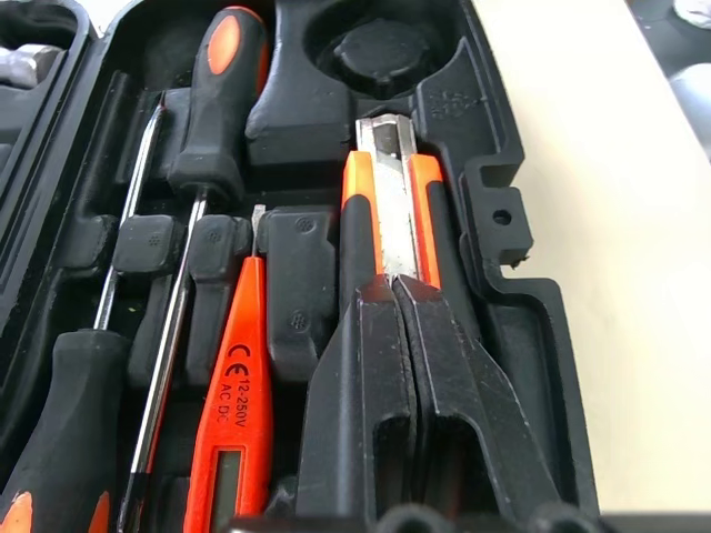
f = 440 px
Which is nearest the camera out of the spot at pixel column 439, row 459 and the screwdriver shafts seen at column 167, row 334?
spot at pixel column 439, row 459

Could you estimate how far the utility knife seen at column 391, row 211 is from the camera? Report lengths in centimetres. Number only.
12.6

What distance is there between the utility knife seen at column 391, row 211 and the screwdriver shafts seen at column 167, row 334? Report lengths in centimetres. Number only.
7.2

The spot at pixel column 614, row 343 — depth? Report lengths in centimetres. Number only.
13.4

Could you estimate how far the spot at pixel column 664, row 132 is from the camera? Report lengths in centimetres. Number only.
17.0

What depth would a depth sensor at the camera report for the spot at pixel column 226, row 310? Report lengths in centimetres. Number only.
12.4

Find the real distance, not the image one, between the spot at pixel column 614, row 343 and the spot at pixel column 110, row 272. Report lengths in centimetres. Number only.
15.6

